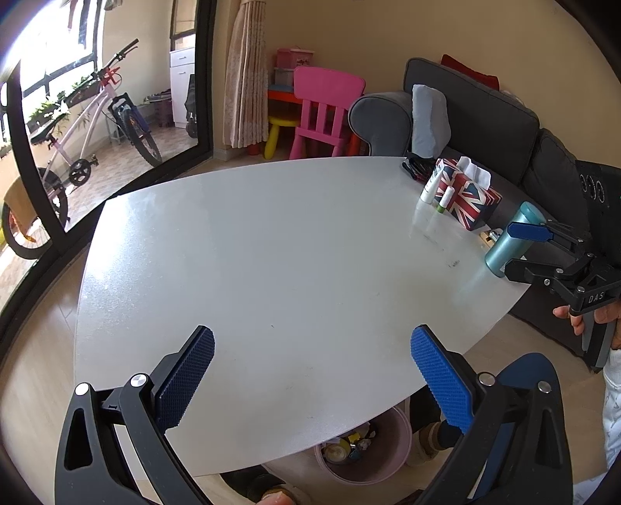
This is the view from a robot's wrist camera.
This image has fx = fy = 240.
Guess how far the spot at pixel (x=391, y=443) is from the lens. About 17.1 inches.
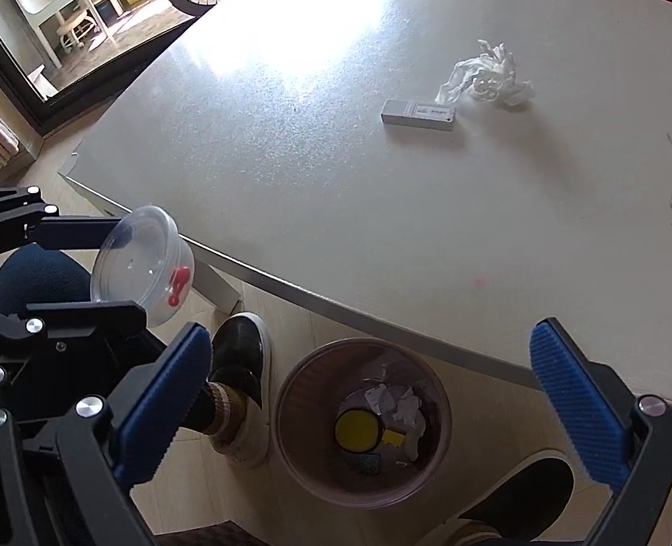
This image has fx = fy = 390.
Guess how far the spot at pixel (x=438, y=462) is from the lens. About 15.2 inches.
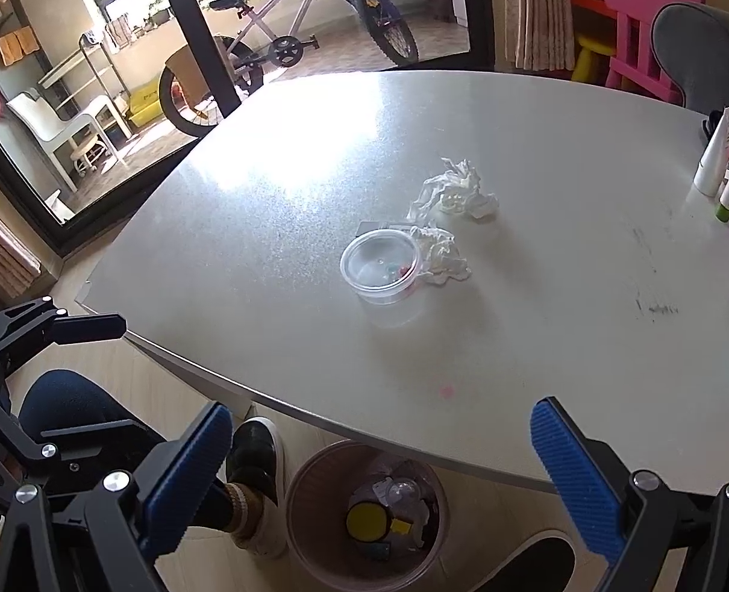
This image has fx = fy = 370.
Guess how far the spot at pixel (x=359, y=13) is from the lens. About 51.4 inches.
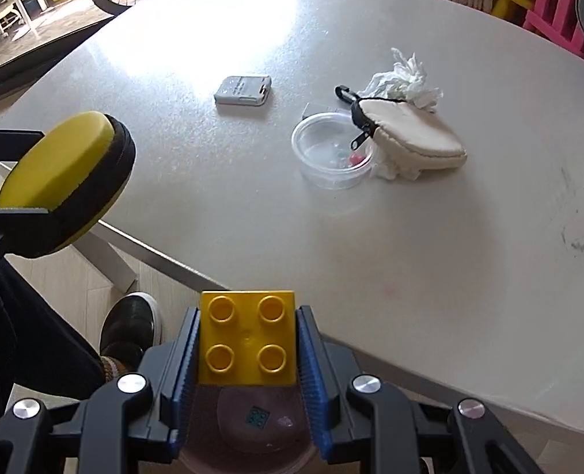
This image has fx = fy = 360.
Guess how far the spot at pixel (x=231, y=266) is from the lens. About 8.7 inches.
